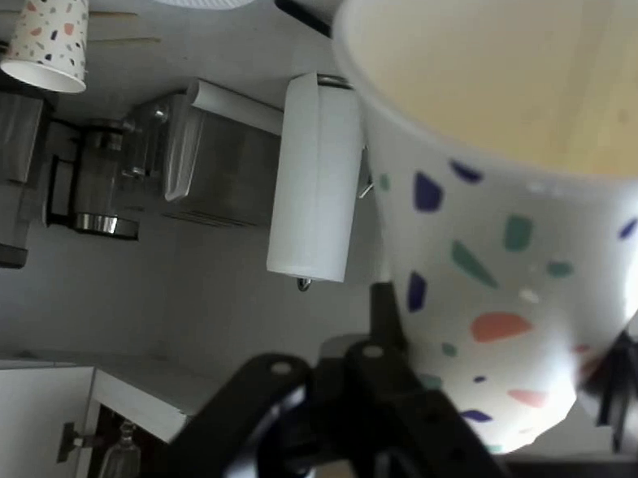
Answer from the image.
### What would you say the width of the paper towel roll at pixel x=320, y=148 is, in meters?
approx. 0.114 m

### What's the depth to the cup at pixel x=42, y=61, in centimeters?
approx. 65.0 cm

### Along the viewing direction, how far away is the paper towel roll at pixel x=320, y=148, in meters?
approx. 0.847 m

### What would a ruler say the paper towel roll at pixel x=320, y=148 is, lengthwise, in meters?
approx. 0.275 m

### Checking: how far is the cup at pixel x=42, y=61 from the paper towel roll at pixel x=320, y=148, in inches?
approx. 13.9 in

